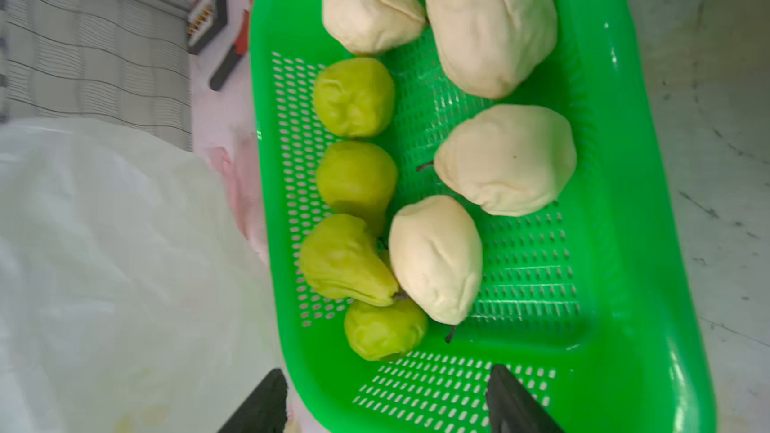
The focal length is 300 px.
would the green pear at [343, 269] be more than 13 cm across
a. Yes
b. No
b
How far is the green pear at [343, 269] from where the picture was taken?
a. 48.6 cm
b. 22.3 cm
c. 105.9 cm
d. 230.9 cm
b
